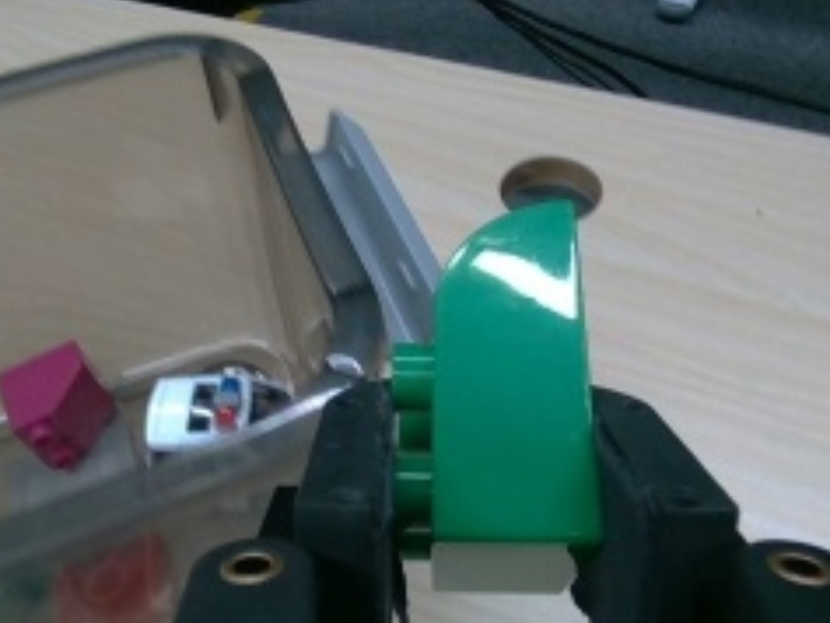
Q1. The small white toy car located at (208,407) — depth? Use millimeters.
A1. 262 millimeters

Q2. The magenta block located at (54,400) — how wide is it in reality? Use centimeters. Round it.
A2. 4 centimeters

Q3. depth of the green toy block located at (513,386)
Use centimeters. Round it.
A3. 9 centimeters

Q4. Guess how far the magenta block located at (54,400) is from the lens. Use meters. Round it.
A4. 0.28 meters

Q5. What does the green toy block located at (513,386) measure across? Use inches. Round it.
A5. 1 inch

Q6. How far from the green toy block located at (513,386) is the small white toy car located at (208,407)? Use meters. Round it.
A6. 0.19 meters

